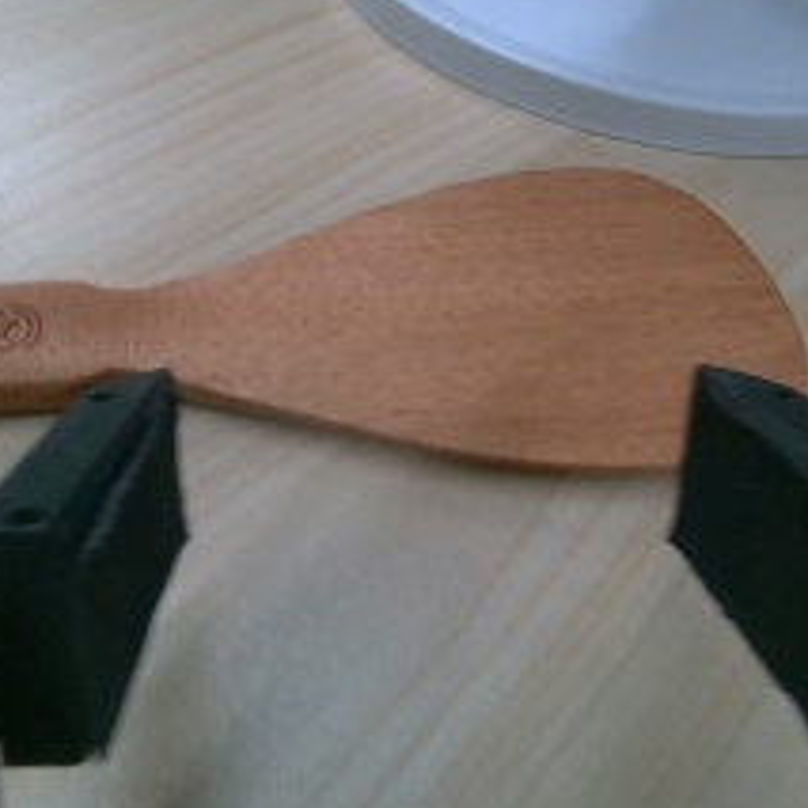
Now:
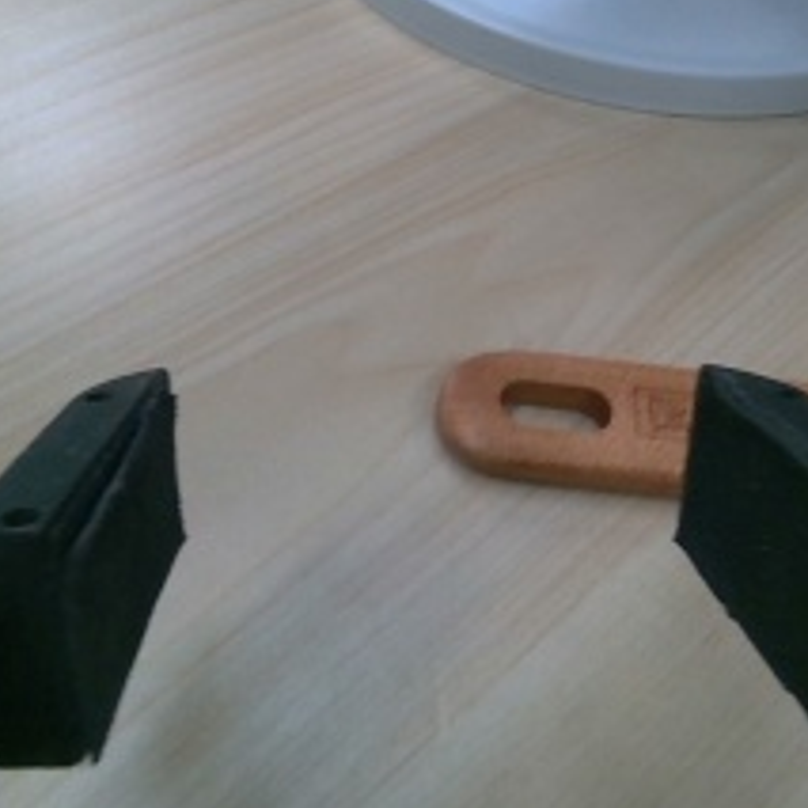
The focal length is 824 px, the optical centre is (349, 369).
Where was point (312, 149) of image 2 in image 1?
[359, 208]
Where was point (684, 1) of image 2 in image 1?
[726, 33]
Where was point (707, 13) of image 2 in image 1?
[752, 45]
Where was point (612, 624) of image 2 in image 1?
[782, 755]
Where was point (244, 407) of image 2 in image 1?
[333, 521]
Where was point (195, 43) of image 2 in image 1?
[211, 89]
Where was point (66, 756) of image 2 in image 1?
on the gripper
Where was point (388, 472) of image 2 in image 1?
[507, 589]
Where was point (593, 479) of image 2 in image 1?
hidden
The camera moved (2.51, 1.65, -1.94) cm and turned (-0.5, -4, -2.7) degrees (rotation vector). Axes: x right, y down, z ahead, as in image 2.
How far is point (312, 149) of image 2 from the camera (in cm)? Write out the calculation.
Same point in image 1: (359, 208)
Lens distortion: small
With the camera's turn undone = (359, 208) rotated by (0.5, 4, 2.7) degrees = (425, 202)
Shift in x = 425 − 312 = 113 px
Pixels from centre = 425 − 349 = 76 px
Depth = (focal length × move right − pixels from centre × move ahead) / shift = (824 × 2.51 − 76 × (-1.94)) / 113 = (2068.24 − (-147.44)) / 113 = 2215.68 / 113 = 19.6 cm
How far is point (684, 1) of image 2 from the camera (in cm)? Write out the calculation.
Same point in image 1: (726, 33)
Lens distortion: small
With the camera's turn undone = (726, 33) rotated by (0.5, 4, 2.7) degrees = (816, 32)
Shift in x = 816 − 684 = 132 px
Pixels from centre = 816 − 349 = 467 px
Depth = (focal length × move right − pixels from centre × move ahead) / shift = (824 × 2.51 − 467 × (-1.94)) / 132 = (2068.24 − (-905.98)) / 132 = 2974.22 / 132 = 22.5 cm
